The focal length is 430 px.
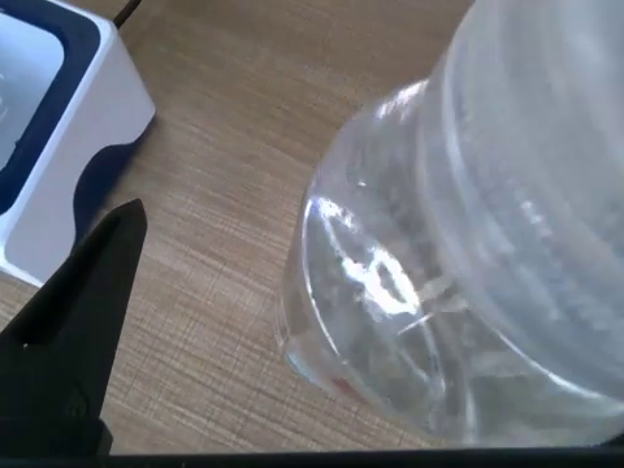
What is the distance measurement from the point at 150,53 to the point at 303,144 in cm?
11.4

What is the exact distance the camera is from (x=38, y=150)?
0.178 meters

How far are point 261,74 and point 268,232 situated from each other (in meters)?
0.105

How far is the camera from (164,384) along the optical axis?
0.694ft

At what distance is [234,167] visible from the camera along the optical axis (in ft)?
0.817

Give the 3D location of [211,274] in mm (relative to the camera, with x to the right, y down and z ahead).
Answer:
(-55, 23, 229)

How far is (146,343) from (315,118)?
0.540 ft

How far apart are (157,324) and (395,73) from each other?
212mm

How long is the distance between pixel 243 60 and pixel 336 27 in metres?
0.067

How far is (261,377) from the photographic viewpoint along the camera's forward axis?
21.9 cm

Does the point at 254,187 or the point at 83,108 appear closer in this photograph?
the point at 83,108

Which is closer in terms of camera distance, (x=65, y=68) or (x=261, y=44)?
(x=65, y=68)

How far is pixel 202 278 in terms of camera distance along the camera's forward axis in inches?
8.98

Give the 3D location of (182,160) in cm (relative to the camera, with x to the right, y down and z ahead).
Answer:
(-7.6, -4.3, 24.5)

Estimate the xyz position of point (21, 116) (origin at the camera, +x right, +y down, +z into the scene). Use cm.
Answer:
(-13.5, -5.5, 18.6)

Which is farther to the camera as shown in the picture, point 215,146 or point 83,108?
point 215,146

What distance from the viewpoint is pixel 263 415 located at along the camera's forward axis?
21.5 centimetres

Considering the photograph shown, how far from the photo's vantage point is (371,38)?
285mm

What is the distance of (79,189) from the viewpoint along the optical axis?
20.2cm

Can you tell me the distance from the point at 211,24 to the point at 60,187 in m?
0.155

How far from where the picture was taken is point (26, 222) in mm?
170
